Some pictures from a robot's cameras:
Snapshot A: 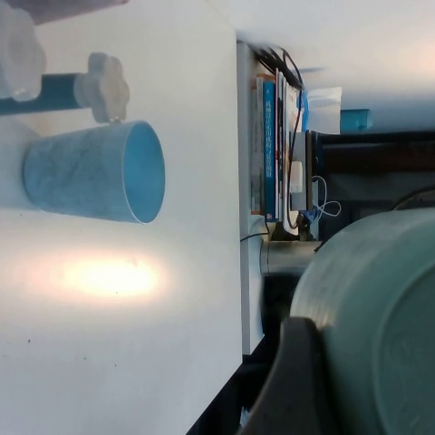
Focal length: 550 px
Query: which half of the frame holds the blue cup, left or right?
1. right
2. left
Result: 2
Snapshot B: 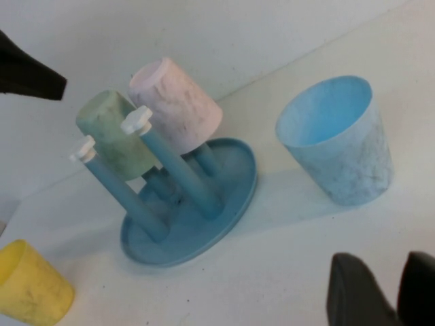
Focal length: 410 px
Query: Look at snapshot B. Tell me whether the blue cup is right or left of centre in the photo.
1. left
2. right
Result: 2
